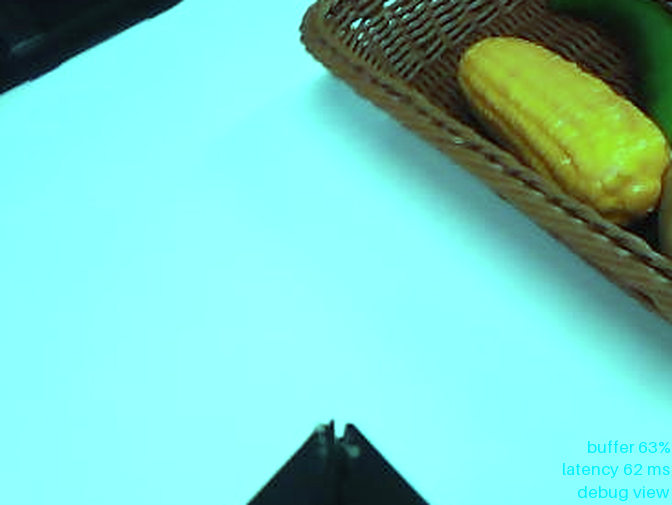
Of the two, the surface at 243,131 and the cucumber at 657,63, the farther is the surface at 243,131.
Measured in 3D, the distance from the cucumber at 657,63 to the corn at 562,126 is 7.2 cm.
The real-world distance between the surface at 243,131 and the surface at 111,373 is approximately 16.5 cm.
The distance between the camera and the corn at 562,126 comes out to 34.6 cm.
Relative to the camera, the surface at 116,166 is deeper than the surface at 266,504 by 38.2 cm.
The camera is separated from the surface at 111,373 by 38.3 cm.
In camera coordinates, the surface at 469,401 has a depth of 33.4 cm.
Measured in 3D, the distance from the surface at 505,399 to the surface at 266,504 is 24.3 cm.
